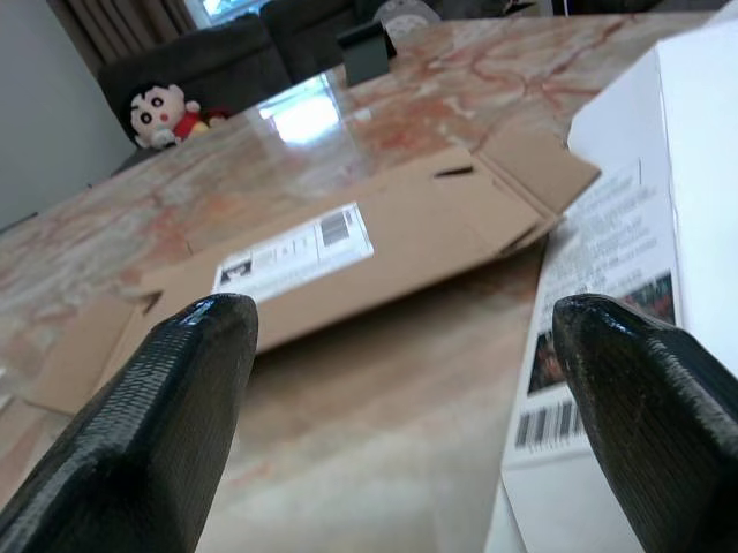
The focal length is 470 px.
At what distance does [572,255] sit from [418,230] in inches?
3.36

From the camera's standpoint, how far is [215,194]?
519 mm

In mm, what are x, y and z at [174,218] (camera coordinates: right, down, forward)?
(-215, -63, 508)

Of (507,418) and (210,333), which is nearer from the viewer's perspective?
(210,333)

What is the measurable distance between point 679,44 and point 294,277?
0.251 m

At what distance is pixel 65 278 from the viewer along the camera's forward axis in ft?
1.611

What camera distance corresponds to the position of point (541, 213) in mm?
229

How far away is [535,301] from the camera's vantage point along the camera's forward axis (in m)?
0.200

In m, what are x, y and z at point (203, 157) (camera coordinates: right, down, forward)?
(-0.251, -0.178, 0.697)

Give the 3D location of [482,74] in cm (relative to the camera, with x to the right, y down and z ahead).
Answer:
(11.7, -21.4, 49.2)

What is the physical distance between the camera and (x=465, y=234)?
23.4cm

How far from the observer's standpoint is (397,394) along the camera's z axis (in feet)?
0.618

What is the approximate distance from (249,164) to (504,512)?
0.509 meters

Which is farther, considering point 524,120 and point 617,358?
point 524,120

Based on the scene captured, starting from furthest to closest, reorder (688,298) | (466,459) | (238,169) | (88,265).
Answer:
(238,169)
(88,265)
(466,459)
(688,298)

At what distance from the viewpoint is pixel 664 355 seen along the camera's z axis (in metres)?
0.068

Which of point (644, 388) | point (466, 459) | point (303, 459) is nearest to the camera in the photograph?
point (644, 388)

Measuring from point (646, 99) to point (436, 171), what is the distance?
12.8 centimetres

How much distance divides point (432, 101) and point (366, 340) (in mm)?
338

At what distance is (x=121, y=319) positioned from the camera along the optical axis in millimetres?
322

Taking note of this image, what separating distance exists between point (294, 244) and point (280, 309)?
7.1 centimetres

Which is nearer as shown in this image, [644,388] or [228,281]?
[644,388]

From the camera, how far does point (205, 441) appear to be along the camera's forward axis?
73 mm
